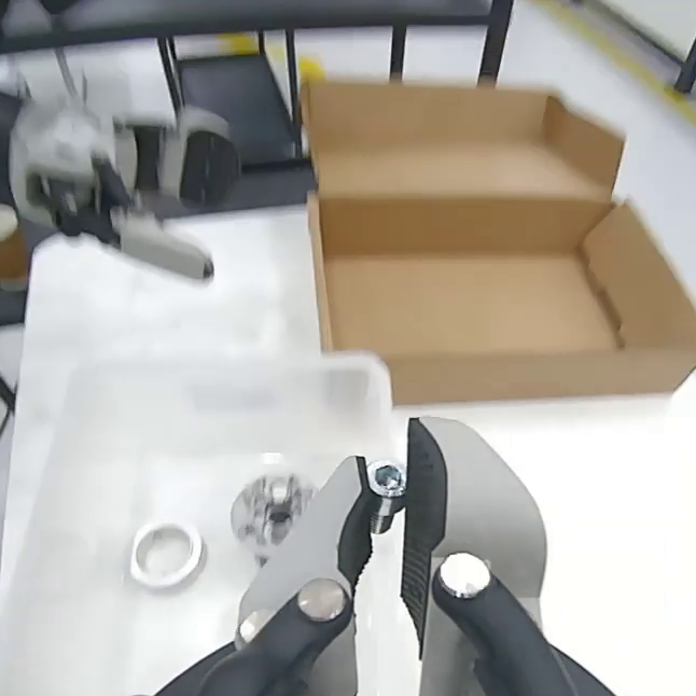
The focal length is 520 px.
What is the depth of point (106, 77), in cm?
180.3
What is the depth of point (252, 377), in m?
0.350
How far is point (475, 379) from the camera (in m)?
0.424
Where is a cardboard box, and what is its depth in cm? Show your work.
Position in the image: (477, 254)
Edges: (313, 244), (645, 229)
Span in pixels = √((645 - 313)² + (244 - 229)²) = 332 px
True span ≈ 33.1 cm
Distance = focal length · true span / span in pixels = 520 · 33.1 / 332 = 51.8 cm
